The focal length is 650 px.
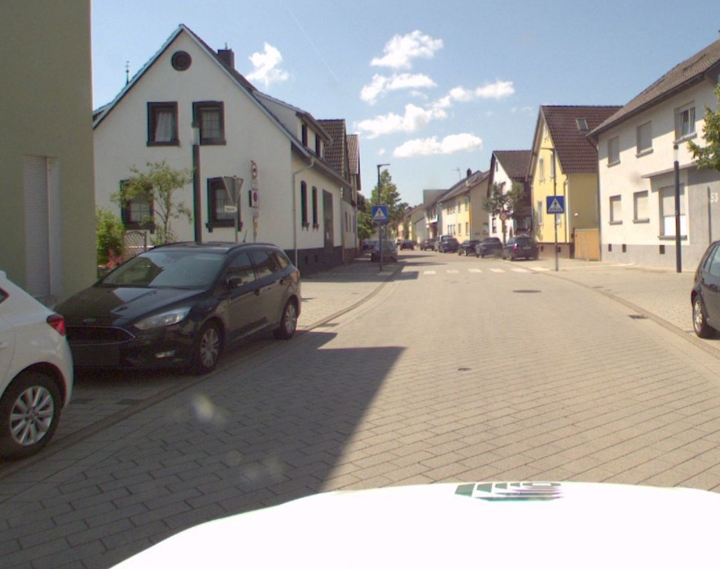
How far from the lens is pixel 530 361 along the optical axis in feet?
24.5

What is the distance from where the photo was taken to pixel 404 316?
12.7 meters

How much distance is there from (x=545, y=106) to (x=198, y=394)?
125 ft

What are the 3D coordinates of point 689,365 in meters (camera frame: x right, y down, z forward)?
(3.77, 0.94, 6.86)

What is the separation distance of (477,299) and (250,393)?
8.83 meters

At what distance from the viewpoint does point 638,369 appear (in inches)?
265

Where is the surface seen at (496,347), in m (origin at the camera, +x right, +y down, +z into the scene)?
(1.85, 0.82, 8.41)

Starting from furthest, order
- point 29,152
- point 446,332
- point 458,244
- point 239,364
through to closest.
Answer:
point 458,244 → point 29,152 → point 446,332 → point 239,364

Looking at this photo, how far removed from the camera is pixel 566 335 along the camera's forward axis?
9.28 m

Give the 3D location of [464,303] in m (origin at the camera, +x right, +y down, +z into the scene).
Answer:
(2.42, 0.42, 14.26)

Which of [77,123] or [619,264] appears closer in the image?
[77,123]

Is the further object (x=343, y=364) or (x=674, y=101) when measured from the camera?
(x=674, y=101)

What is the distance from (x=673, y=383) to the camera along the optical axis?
609cm

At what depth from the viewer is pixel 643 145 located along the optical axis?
2633 centimetres

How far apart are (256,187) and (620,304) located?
1550 centimetres

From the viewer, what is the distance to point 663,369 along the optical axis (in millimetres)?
6658

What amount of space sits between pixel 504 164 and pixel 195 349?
48.4 metres

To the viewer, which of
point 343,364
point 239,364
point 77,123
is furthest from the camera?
point 77,123

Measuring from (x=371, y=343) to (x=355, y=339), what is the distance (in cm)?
66

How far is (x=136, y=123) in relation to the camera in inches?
1020

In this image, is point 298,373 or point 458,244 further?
point 458,244

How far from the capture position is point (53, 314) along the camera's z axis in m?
5.90

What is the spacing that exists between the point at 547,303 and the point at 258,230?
46.5 feet
